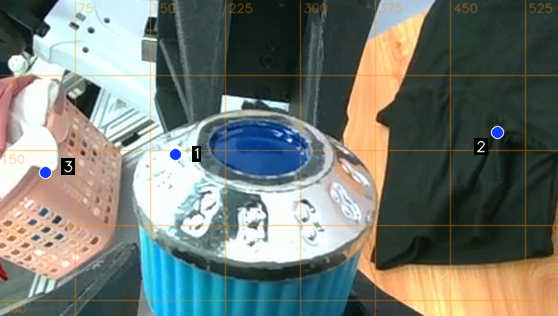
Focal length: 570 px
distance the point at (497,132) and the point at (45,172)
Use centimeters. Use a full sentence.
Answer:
The 3D distance between the point at (497,132) and the point at (45,172) comes to 55.8 centimetres.
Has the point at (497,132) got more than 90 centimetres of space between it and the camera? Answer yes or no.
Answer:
no
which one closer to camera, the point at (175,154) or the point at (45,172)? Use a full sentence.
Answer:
Weighing the point at (175,154) against the point at (45,172) for camera distance, the nearer is the point at (175,154).
